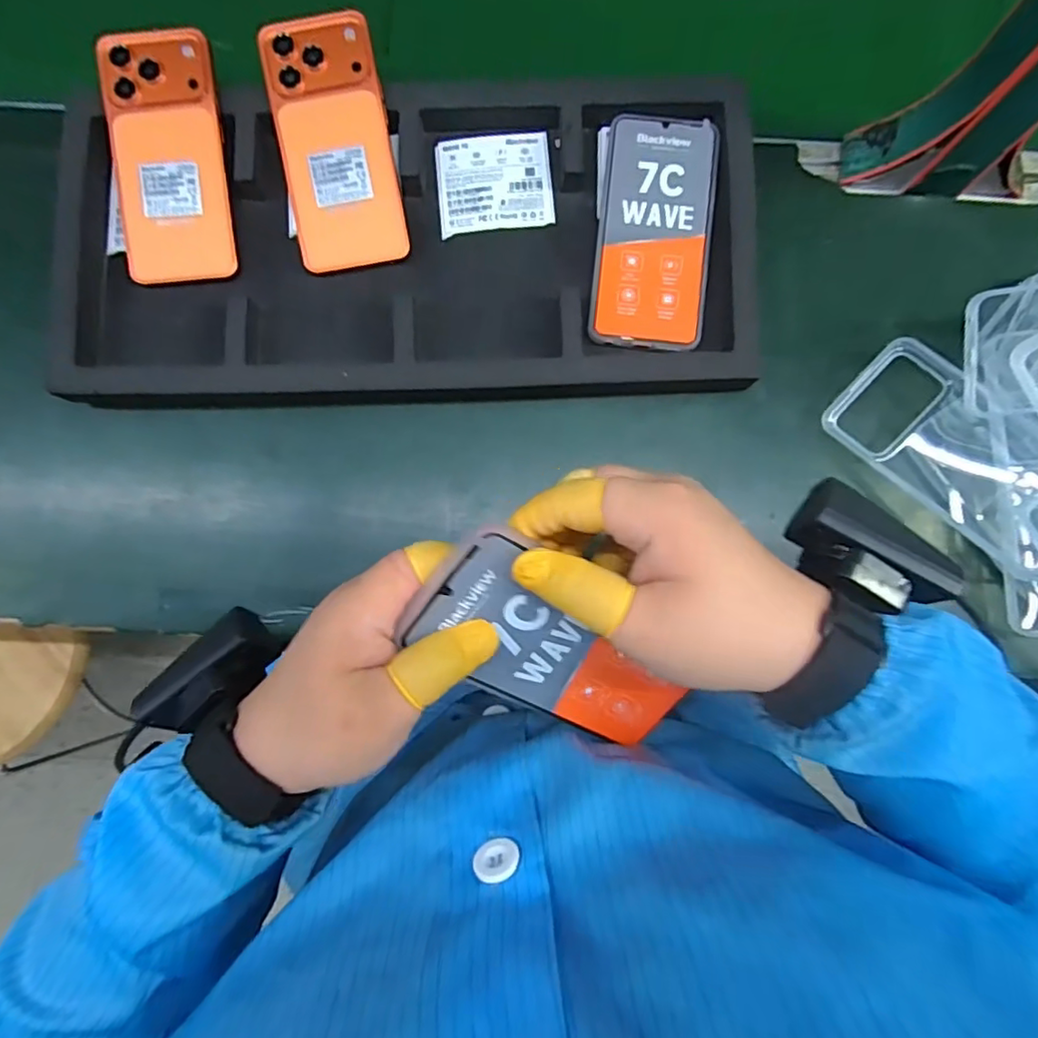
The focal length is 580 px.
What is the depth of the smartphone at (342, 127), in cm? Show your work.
Opposite edges: (310, 17), (360, 268)
Actual span across the line of sight ≈ 17.8 cm
Span in pixels = √((360 - 310)² + (268 - 17)²) = 256 px
Distance from the camera = focal length · actual span / span in pixels = 580 · 17.8 / 256 = 40.3 cm
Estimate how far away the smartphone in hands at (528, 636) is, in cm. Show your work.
Opposite edges: (431, 576), (679, 700)
Actual span across the line of sight ≈ 14.1 cm
Span in pixels = √((679 - 431)² + (700 - 576)²) = 277 px
Distance from the camera = focal length · actual span / span in pixels = 580 · 14.1 / 277 = 29.5 cm
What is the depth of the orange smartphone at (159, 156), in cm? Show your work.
Opposite edges: (149, 30), (186, 282)
Actual span across the line of sight ≈ 17.5 cm
Span in pixels = √((186 - 149)² + (282 - 30)²) = 255 px
Distance from the camera = focal length · actual span / span in pixels = 580 · 17.5 / 255 = 39.8 cm
